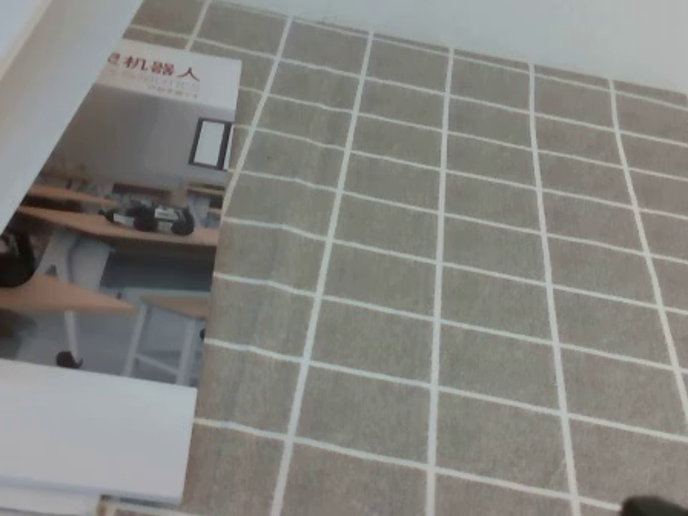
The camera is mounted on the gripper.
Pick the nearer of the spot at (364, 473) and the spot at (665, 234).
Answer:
the spot at (364, 473)
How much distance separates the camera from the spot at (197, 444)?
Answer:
29.6 centimeters
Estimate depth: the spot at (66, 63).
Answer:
34.9 centimeters
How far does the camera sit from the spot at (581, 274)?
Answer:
41.0 centimeters
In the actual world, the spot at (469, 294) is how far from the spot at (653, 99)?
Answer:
23.4 centimeters
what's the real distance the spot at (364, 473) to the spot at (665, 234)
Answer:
22.1 centimeters
